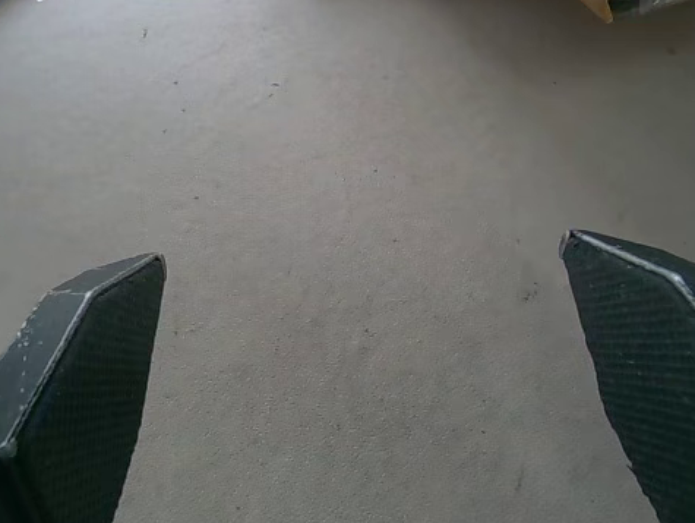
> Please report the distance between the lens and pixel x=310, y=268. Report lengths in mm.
138mm.
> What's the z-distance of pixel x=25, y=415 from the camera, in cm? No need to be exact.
6cm.
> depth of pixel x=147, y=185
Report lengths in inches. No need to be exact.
6in.
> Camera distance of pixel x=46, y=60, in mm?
185mm.
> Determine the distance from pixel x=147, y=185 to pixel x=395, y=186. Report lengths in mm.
67mm.
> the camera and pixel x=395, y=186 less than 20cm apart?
Yes.
